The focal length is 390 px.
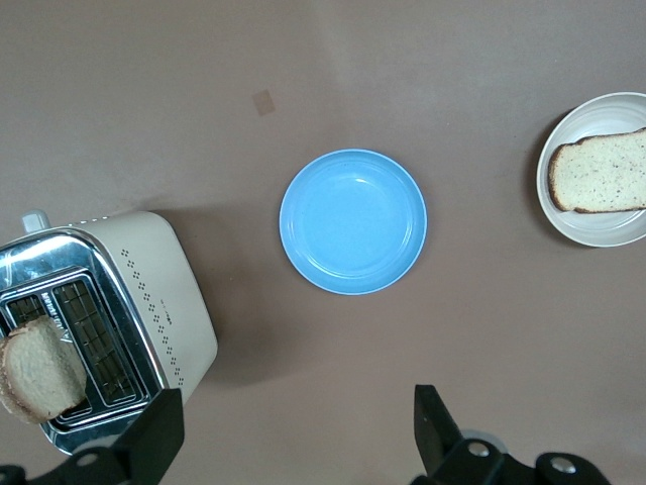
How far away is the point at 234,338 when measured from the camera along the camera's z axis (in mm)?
590

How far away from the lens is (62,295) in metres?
0.394

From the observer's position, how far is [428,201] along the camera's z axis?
54.3cm

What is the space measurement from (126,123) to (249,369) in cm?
39.6

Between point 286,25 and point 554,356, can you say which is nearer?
point 286,25

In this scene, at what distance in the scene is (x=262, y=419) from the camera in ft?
2.016

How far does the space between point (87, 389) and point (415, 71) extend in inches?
21.41

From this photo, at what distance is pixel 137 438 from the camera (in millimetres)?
115

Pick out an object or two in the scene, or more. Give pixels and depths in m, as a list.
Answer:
- plate [596, 228]: 0.532 m
- slice [601, 171]: 0.510 m

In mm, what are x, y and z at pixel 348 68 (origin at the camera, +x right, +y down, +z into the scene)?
(30, -235, 513)

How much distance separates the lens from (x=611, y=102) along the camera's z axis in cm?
49.7

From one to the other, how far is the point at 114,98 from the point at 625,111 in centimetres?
67.7

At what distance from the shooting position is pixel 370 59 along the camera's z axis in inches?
20.10

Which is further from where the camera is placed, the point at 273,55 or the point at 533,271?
the point at 533,271

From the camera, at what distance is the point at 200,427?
0.621 metres

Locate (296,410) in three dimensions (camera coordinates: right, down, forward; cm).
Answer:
(-4.7, 25.6, 61.0)

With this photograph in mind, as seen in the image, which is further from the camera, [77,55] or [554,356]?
[554,356]

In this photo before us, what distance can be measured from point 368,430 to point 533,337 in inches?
11.33
